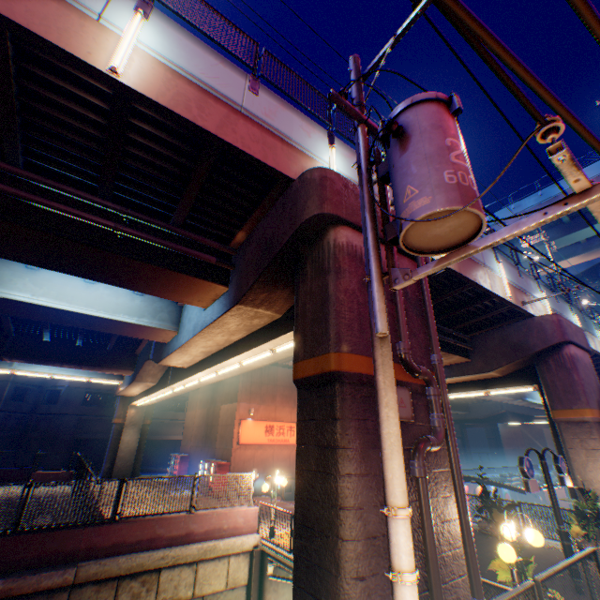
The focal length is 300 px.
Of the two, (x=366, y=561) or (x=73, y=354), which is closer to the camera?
(x=366, y=561)

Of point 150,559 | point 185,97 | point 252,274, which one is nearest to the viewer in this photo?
point 185,97

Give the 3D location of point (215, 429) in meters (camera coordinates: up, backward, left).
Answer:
(-10.16, -23.47, 6.64)

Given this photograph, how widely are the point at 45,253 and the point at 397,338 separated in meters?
8.82

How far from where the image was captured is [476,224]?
2936 mm

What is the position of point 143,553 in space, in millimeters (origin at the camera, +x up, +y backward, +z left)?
(-8143, -9633, 5012)

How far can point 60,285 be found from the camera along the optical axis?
441 inches

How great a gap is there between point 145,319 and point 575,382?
18637 millimetres

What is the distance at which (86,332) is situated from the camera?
19.0m

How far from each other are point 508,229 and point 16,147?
8.98 m

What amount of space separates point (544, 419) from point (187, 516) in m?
46.4

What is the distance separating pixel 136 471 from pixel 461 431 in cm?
5827

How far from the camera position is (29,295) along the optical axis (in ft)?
34.7

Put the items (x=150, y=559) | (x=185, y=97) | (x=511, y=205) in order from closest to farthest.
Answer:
(x=185, y=97) < (x=150, y=559) < (x=511, y=205)

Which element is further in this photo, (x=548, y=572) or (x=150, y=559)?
(x=150, y=559)

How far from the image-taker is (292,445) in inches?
901

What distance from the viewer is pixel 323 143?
8.43 m

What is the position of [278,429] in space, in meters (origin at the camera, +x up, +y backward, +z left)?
(-9.71, -22.44, 1.58)

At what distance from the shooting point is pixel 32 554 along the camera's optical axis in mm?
8461

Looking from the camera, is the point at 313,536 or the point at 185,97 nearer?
the point at 313,536

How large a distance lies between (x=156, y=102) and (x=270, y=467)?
72.7 feet

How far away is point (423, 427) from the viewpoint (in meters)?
5.87

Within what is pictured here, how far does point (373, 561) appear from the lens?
4.27 meters
